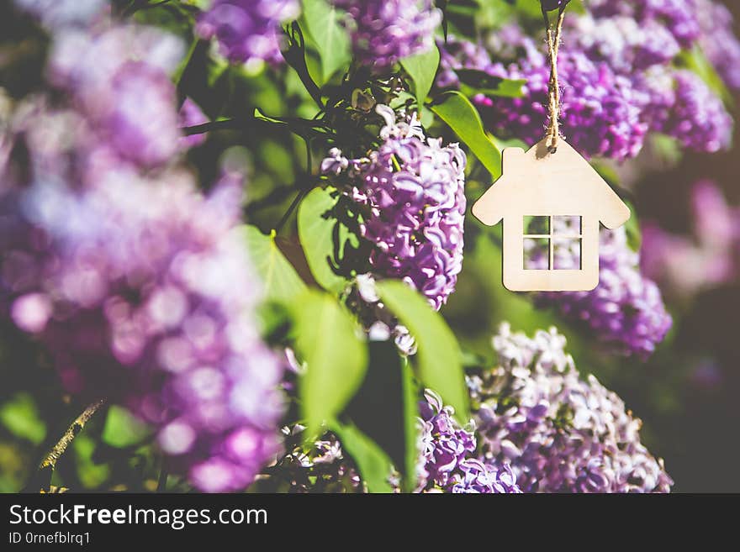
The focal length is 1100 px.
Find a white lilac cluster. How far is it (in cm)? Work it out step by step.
Pixel: (557, 422)
Edges: (487, 370), (668, 491)
Size in the image = sqrt((668 - 487)^2 + (491 - 370)^2) = 218 px
Real size: about 10.2 cm
Depth = focal length * real size / size in the image = 1100 * 10.2 / 218 = 51.5 cm
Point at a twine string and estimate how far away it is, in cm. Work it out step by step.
Pixel: (554, 81)
Edges: (552, 153), (561, 7)
Size in the image = sqrt((561 - 552)^2 + (153 - 7)^2) = 146 px
Real size: about 5.9 cm
Depth = focal length * real size / size in the image = 1100 * 5.9 / 146 = 44.5 cm
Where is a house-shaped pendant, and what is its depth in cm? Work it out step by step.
Pixel: (551, 218)
Edges: (539, 142), (561, 290)
Size in the image = sqrt((561 - 539)^2 + (290 - 142)^2) = 150 px
Real size: about 6.0 cm
Depth = focal length * real size / size in the image = 1100 * 6.0 / 150 = 44.0 cm
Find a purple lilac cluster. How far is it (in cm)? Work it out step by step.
Pixel: (409, 204)
Edges: (378, 105), (441, 305)
Size in the image = sqrt((441 - 378)^2 + (305 - 105)^2) = 210 px
Real size: about 7.8 cm
Depth = focal length * real size / size in the image = 1100 * 7.8 / 210 = 40.9 cm
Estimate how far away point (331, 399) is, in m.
0.332
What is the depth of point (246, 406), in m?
0.341
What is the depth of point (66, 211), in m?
0.352
